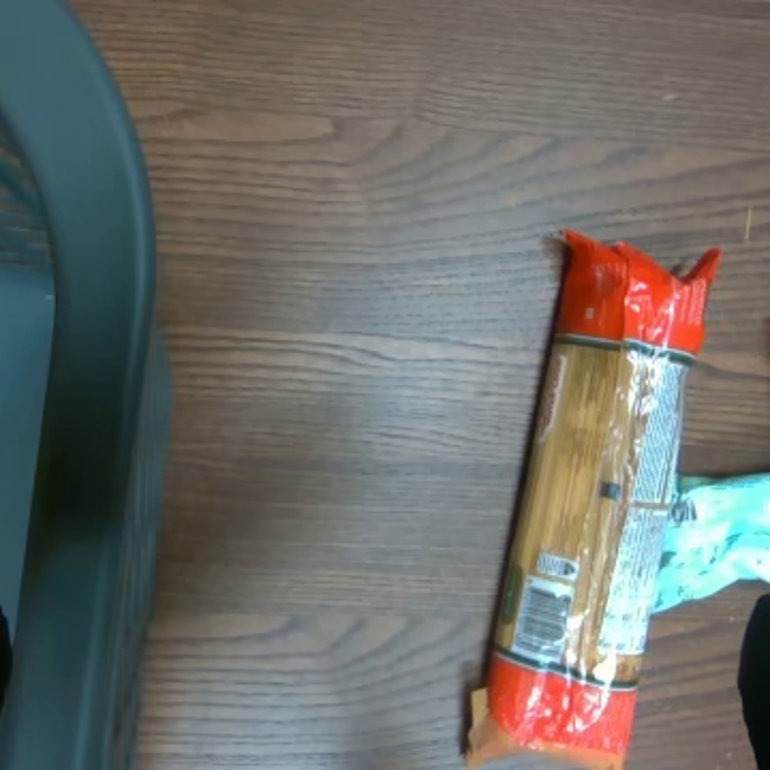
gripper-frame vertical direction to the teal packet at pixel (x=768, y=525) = Down.
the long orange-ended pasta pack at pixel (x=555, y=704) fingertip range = 33.2 centimeters.
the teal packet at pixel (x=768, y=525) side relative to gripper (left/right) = Right.
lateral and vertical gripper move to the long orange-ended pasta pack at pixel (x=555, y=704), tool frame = Right by 10.4 centimeters; down by 25.0 centimeters.
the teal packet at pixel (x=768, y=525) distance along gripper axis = 24.3 centimeters.
